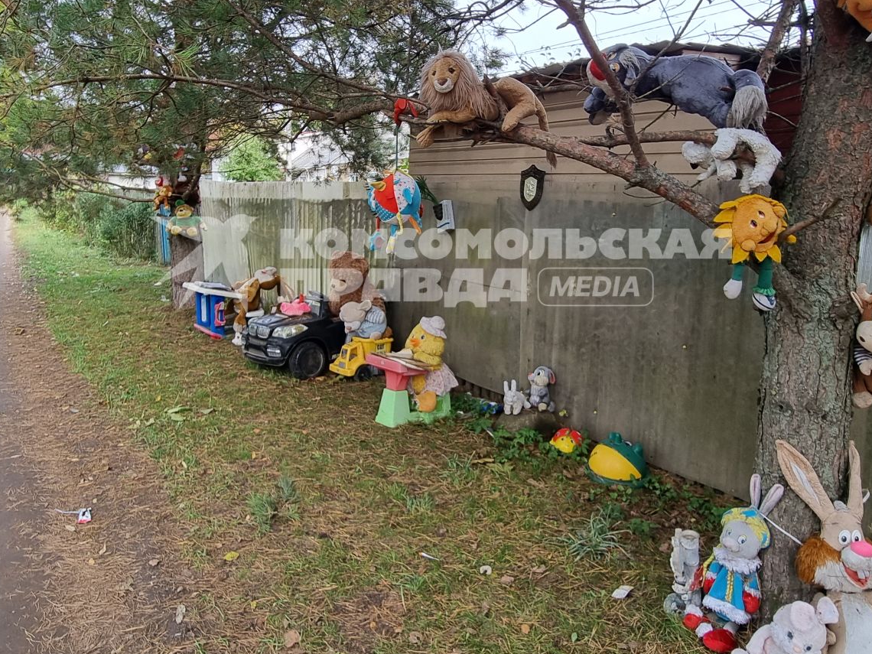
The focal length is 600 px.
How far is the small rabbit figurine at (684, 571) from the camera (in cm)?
272.1
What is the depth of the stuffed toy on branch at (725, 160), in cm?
228.5
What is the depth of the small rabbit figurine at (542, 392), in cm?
487.5
